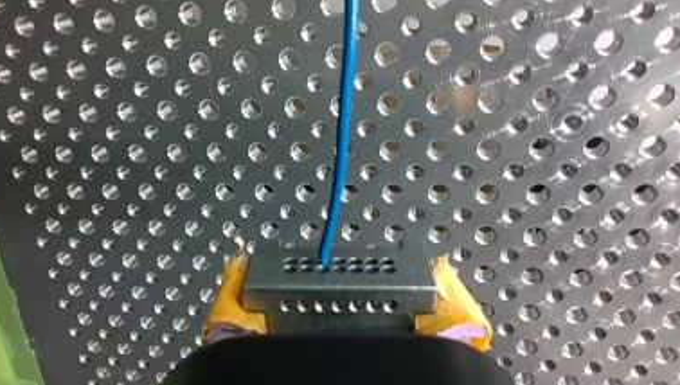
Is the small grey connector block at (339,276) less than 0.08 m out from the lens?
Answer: no
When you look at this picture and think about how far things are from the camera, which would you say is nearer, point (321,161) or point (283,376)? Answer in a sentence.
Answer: Point (283,376) is closer.
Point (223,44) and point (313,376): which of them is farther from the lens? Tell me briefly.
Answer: Probably point (223,44).
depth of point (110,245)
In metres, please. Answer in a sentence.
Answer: The depth is 0.287 m.
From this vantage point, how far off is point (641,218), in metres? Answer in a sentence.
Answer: Point (641,218) sits about 0.225 m away.
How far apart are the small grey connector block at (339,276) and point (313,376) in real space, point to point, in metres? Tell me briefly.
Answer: Approximately 0.044 m.
